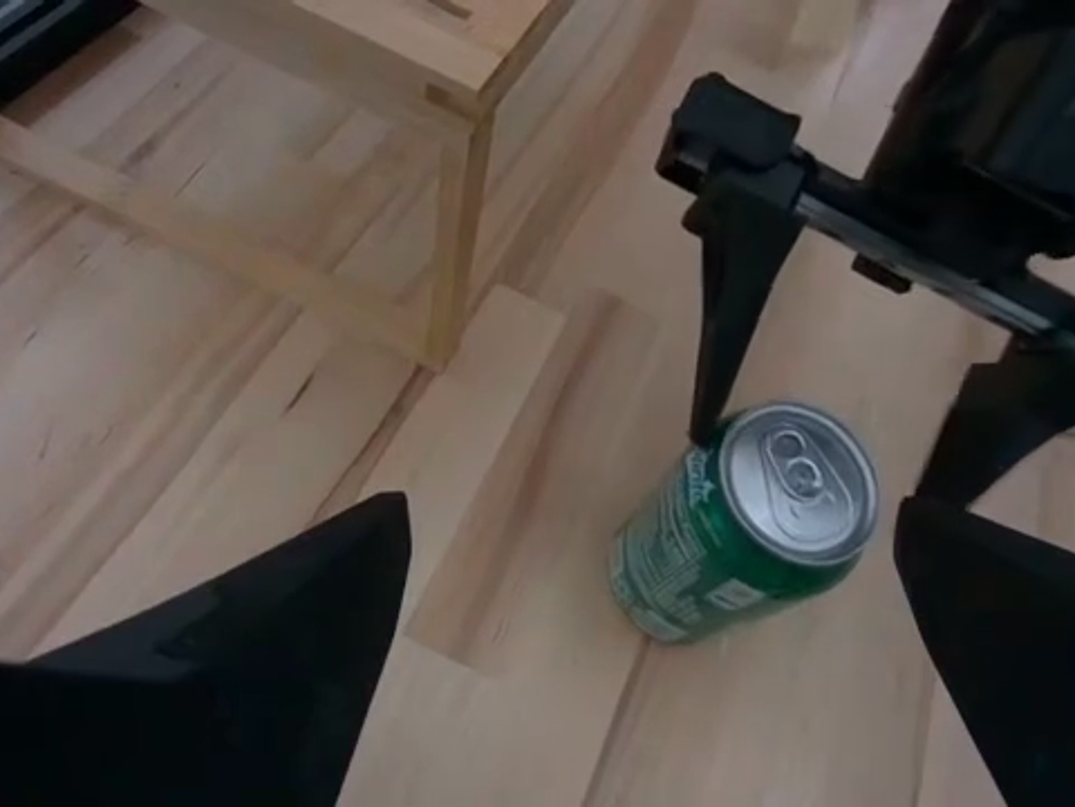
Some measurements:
Input: What's the camera depth reading for the can lid at (796,469)? No need to be exact. Reply in plain English.
Output: The depth is 22 centimetres.
Input: Judging by the image, how wide do you think the can lid at (796,469) is? No need to be exact. Reply in plain English.
Output: I'd estimate 5 centimetres.
